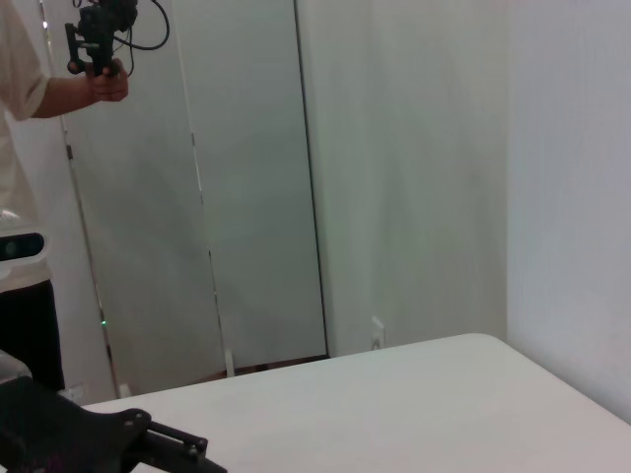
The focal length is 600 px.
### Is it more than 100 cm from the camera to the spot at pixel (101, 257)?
Yes.

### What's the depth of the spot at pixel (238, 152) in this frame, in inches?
The depth is 57.8 in.

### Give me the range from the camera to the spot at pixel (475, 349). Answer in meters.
I'd estimate 0.739 m.

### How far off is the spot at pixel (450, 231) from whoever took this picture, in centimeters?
Looks like 96.9 cm.

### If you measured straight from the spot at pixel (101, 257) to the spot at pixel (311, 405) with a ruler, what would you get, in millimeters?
Best guess: 1011 mm.

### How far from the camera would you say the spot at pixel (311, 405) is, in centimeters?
63.0 cm, roughly.

